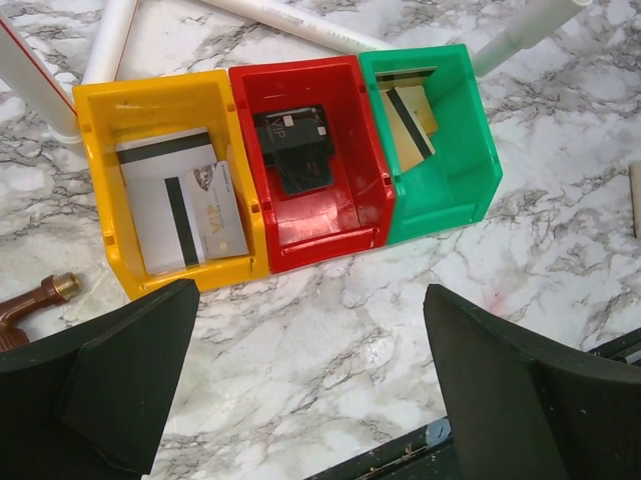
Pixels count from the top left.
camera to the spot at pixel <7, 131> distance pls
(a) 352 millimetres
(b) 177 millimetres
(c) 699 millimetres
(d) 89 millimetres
a
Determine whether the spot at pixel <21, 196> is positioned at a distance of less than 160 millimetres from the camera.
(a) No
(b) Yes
a
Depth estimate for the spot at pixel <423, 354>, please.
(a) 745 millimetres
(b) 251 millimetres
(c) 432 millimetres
c
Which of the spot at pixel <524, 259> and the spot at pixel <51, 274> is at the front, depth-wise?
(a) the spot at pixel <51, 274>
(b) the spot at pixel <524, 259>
a
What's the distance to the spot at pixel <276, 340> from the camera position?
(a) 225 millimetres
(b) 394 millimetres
b
